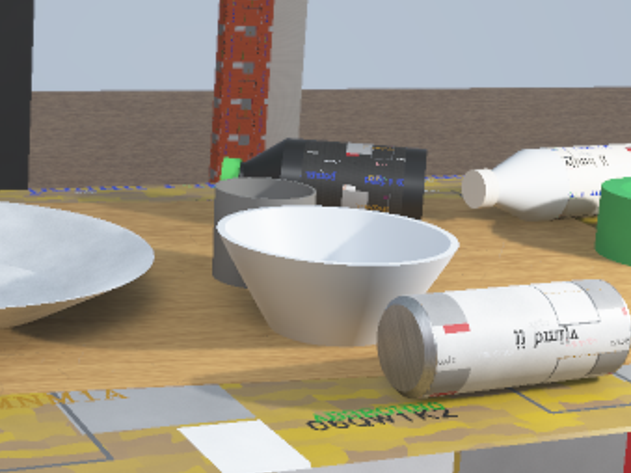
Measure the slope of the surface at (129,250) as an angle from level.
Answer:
~29 degrees.
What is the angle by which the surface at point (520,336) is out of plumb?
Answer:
~20 degrees.
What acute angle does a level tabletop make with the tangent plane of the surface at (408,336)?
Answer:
~90 degrees.
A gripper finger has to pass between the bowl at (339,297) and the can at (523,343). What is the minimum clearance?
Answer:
~1.1 in.
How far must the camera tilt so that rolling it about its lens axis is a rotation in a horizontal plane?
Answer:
~76 degrees.
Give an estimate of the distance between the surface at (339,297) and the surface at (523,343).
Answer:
~4.2 in.
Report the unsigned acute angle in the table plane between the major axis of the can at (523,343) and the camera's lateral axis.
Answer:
~30 degrees.
